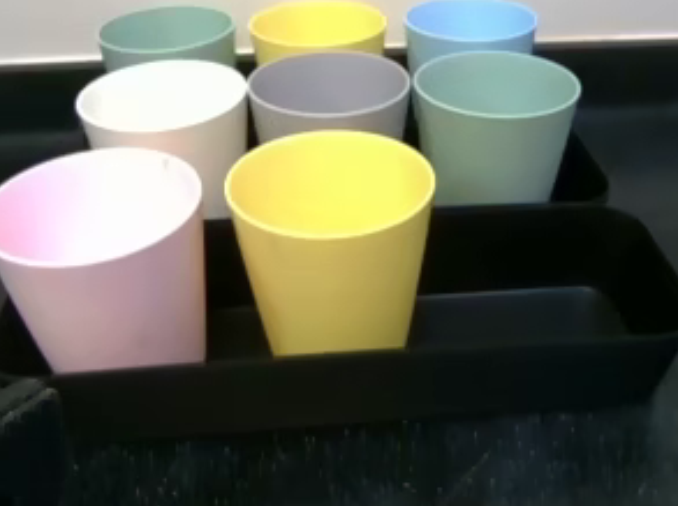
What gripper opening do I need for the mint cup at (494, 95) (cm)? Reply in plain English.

Around 6.6 centimeters across.

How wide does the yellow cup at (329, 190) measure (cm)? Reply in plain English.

About 6.3 centimeters across.

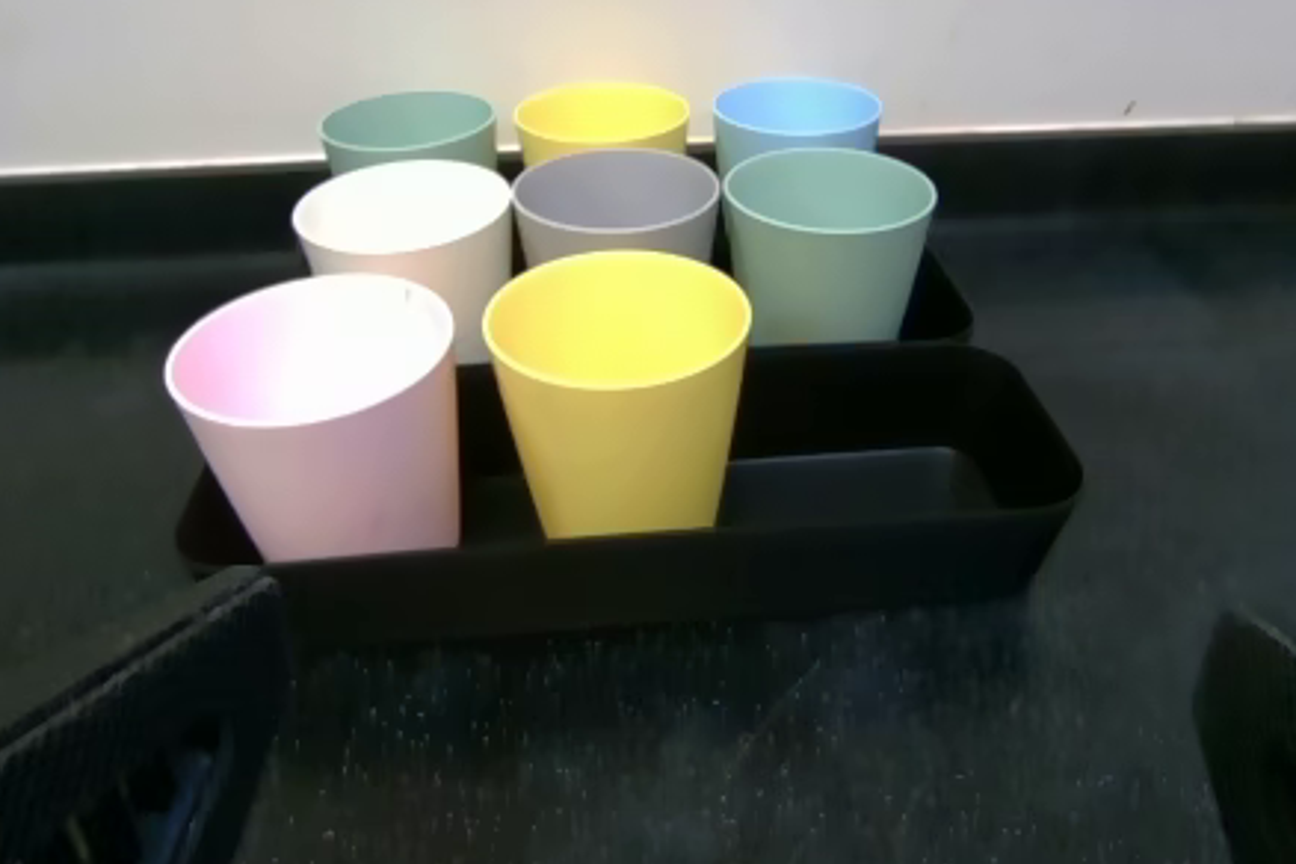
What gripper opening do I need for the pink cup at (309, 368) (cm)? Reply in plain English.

Around 6.5 centimeters across.

